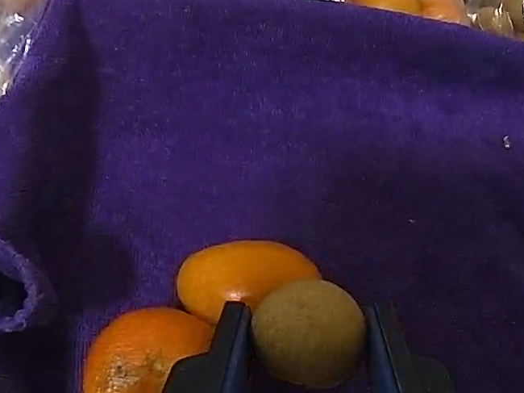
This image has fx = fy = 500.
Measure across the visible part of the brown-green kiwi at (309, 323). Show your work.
Physical span ~ 2.6 cm
Opposite edges: (309, 278), (309, 388)
Span in pixels = 388 - 278 = 110 px
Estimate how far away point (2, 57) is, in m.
0.157
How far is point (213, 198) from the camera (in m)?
0.170
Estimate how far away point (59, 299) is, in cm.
13.3
